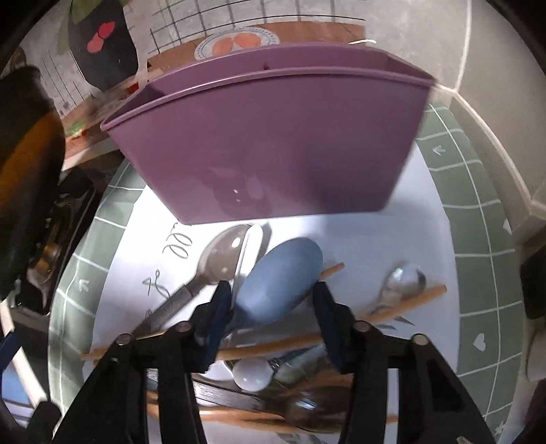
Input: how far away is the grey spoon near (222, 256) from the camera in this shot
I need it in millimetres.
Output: 146
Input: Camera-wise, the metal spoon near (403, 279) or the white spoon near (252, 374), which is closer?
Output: white spoon
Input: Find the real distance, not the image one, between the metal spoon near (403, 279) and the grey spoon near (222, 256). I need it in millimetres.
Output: 128
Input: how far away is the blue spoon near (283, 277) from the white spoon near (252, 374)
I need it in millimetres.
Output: 59
